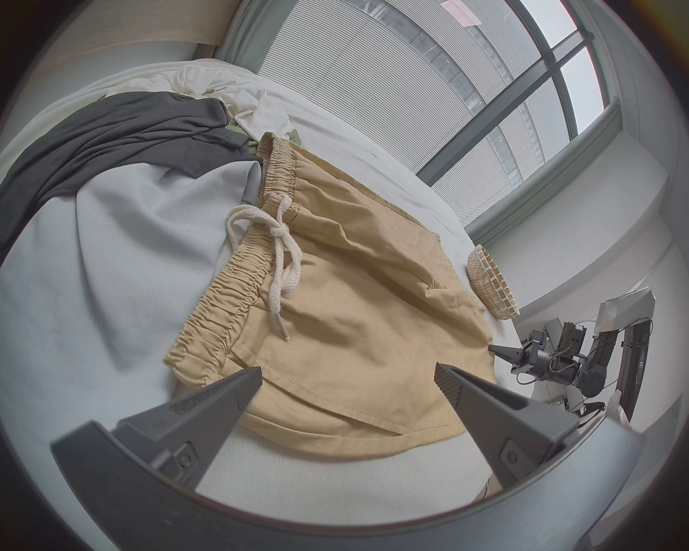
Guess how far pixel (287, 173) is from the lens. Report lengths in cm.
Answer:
17.2 centimetres
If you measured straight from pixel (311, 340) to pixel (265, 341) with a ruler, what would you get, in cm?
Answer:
3.7 centimetres
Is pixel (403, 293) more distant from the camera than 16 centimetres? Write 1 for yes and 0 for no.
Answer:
1
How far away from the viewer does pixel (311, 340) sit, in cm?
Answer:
13.7 centimetres
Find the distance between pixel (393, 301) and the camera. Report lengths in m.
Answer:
0.217 metres
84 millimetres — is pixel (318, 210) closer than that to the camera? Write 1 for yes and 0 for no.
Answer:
0
